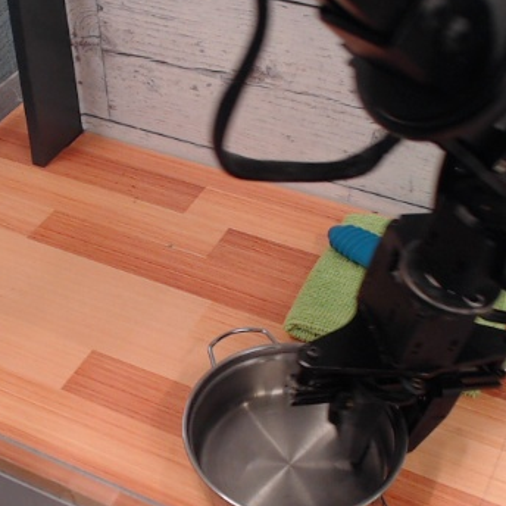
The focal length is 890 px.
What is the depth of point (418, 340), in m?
0.356
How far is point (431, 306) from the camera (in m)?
0.336
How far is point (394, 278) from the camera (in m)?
0.362
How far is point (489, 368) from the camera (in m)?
0.402
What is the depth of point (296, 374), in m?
0.381
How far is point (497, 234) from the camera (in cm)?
31.2
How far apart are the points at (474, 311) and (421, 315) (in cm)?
2.1
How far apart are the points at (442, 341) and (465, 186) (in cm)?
6.7
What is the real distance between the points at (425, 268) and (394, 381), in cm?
6.6
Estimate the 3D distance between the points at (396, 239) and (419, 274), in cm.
2.3
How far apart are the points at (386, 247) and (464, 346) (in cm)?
5.8
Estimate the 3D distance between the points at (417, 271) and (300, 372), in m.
0.066
